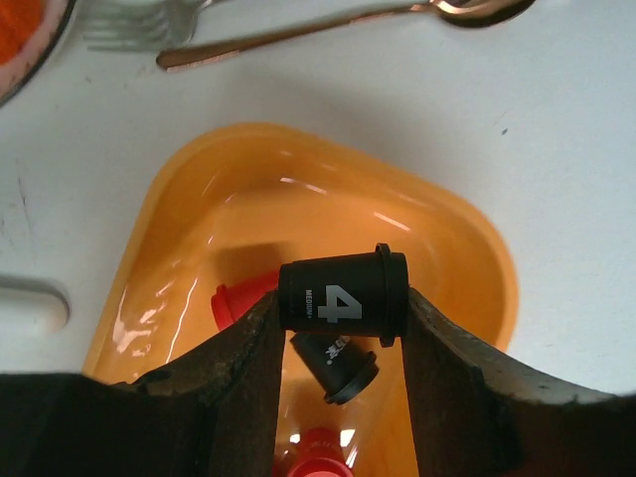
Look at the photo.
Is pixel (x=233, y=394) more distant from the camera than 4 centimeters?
Yes
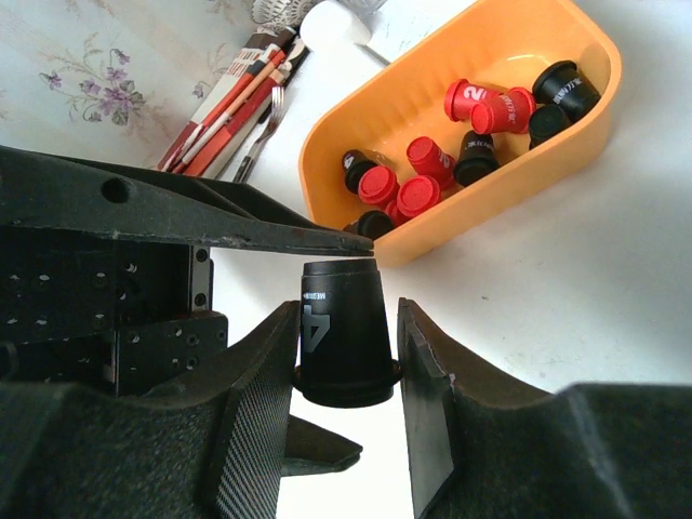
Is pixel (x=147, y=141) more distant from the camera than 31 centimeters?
Yes
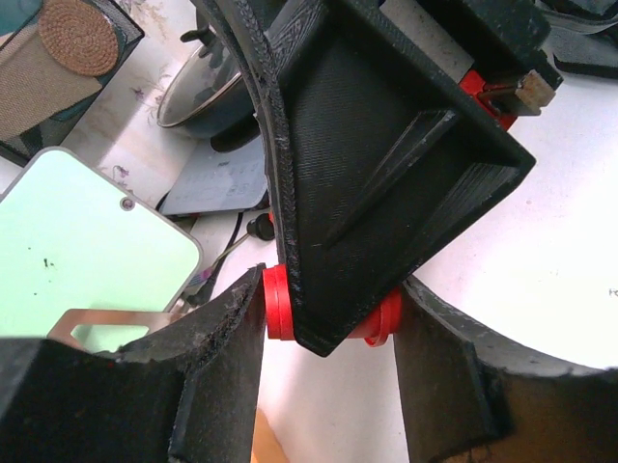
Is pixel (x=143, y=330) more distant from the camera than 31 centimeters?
Yes
